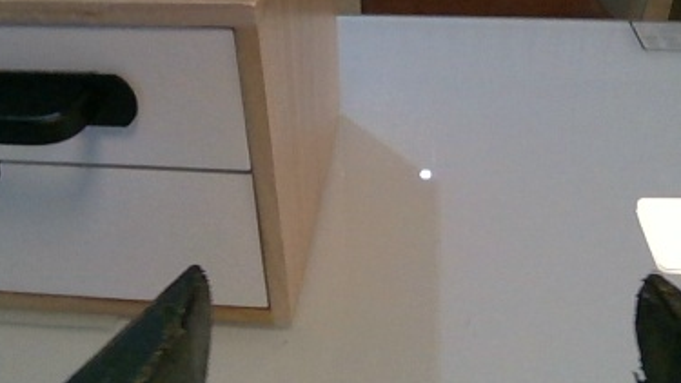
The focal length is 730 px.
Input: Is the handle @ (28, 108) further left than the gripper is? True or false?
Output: true
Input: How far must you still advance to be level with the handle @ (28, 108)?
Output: 9.2 inches
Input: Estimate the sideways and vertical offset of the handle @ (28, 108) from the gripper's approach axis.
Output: left 6.7 inches, down 3.7 inches
